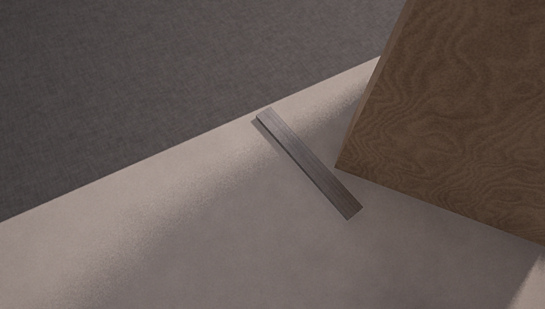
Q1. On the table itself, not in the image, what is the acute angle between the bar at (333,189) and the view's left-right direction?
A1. 52 degrees.

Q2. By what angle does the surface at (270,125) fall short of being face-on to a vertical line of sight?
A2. 1 degree.

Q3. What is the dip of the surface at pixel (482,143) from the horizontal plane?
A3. 90 degrees.

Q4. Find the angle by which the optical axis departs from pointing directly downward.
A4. 29 degrees.

